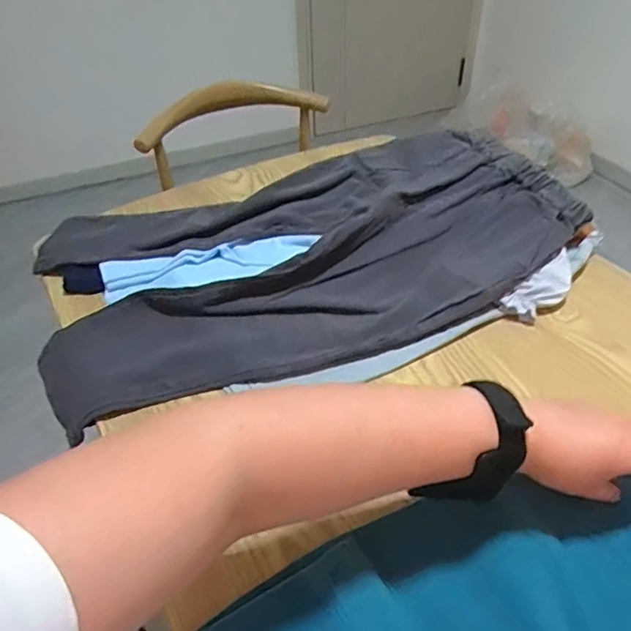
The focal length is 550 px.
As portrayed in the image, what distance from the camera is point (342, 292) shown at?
0.601 metres

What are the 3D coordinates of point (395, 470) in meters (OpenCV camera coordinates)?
(0.045, 0.087, 0.308)

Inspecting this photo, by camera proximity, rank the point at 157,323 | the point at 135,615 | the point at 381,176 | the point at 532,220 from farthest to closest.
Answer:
1. the point at 381,176
2. the point at 532,220
3. the point at 157,323
4. the point at 135,615

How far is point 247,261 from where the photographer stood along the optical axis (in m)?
0.664

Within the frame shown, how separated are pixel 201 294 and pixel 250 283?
0.052m

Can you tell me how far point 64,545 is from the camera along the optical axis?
20.1 centimetres

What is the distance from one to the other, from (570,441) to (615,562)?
0.327 feet

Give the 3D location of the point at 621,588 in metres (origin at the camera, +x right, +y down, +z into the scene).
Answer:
(0.205, 0.183, 0.365)

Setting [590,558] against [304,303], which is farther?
[304,303]

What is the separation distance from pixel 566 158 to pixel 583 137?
0.100 metres

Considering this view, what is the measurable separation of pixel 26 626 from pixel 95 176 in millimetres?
2236

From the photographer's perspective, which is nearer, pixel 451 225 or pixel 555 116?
pixel 451 225

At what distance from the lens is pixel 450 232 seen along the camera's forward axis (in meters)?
0.663

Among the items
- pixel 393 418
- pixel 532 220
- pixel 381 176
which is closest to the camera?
pixel 393 418

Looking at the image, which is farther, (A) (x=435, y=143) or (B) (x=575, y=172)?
(B) (x=575, y=172)

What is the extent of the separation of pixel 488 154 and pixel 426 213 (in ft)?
0.435

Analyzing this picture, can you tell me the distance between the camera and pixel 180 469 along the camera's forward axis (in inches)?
9.88

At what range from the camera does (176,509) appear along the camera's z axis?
0.792ft

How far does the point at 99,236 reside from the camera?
701 millimetres

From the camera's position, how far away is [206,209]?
2.368ft

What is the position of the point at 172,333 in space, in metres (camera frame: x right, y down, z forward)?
(-0.146, 0.018, 0.555)

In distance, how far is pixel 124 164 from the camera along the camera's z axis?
7.170 ft

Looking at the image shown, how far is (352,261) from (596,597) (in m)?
0.393
